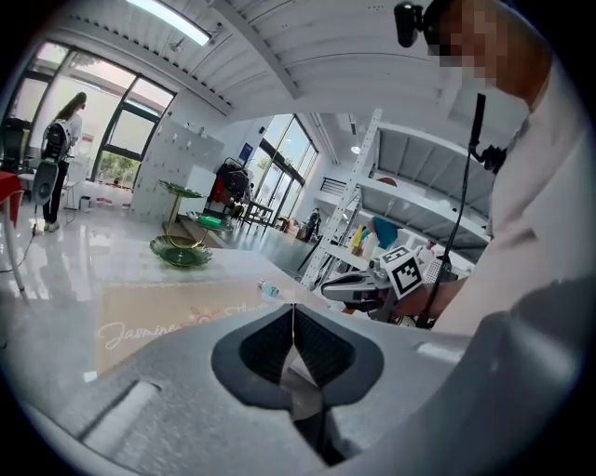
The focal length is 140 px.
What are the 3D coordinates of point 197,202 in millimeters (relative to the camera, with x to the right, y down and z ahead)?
(-2013, -705, 2552)

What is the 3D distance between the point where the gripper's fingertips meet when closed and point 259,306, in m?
0.415

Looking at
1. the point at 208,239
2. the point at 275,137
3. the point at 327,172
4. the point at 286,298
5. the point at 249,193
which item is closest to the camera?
the point at 286,298

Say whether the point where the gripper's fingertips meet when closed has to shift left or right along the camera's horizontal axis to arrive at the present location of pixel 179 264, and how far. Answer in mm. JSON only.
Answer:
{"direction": "left", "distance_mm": 395}

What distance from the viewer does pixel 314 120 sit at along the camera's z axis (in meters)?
4.404

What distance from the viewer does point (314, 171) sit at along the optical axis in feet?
20.636

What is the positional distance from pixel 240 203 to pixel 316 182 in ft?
14.102

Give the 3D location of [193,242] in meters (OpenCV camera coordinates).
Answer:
(-0.474, 0.029, 0.576)

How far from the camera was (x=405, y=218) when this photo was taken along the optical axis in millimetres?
954

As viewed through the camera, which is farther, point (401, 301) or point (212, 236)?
point (212, 236)

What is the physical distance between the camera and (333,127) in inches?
185.63

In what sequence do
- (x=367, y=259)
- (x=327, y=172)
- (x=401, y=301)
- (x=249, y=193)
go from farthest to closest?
(x=327, y=172) > (x=249, y=193) > (x=367, y=259) > (x=401, y=301)

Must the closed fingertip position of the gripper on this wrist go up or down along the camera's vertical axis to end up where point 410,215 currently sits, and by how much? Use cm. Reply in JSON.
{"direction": "up", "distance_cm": 20.1}

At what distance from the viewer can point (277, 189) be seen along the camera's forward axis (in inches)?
210.52

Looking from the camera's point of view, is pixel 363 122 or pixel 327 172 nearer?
pixel 363 122

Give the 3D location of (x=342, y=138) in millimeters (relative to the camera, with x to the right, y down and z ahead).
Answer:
(2011, -4170, 5185)

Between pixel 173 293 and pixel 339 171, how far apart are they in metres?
7.667

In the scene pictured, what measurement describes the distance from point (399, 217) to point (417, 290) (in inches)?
40.83

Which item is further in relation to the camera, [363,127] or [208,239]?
[363,127]

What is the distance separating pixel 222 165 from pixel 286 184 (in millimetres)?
3134

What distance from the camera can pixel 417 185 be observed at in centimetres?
102.6

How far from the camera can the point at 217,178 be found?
285.8 cm

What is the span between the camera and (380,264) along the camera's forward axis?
0.257 meters

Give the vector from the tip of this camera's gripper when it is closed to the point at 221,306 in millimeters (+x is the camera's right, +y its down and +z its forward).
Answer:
(-230, 158, 260)

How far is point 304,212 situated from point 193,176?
5137 millimetres

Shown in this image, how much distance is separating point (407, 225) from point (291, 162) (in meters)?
5.206

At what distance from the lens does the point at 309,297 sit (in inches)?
26.15
